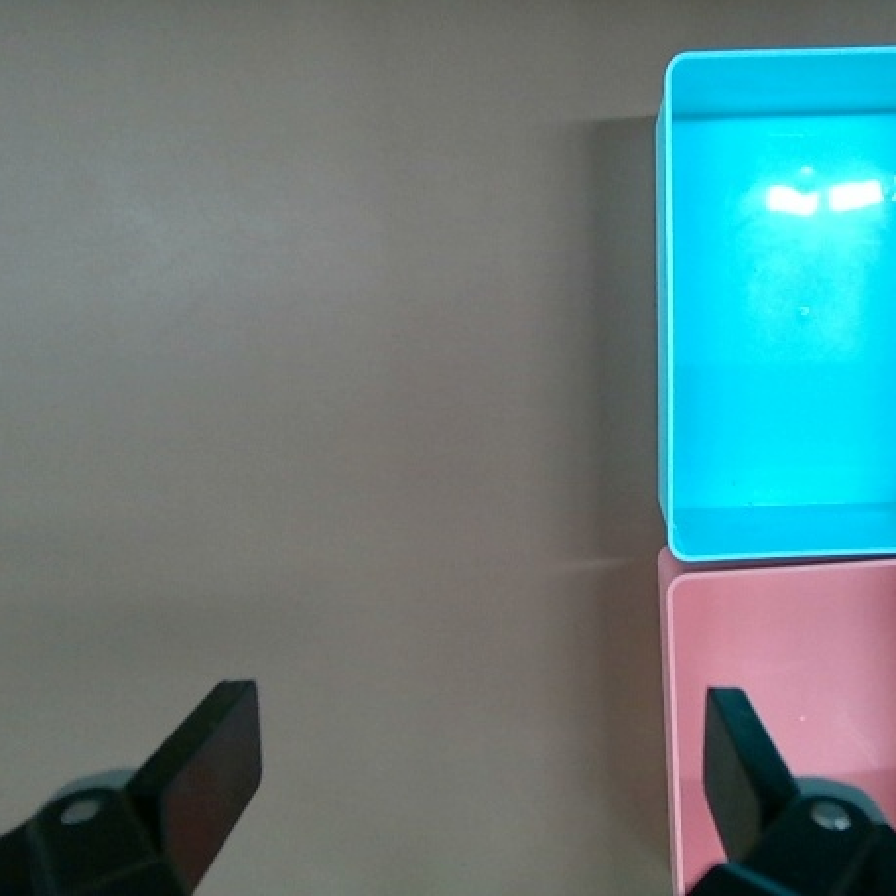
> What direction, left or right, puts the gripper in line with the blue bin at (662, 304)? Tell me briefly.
Right, that's it.
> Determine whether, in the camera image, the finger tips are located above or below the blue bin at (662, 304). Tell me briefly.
In the camera image, the finger tips are below the blue bin at (662, 304).
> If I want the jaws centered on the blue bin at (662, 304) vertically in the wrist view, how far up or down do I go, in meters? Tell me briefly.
Just 0.101 m up.
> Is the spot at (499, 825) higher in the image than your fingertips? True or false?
False.
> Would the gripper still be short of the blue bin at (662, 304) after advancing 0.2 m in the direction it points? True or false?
True.
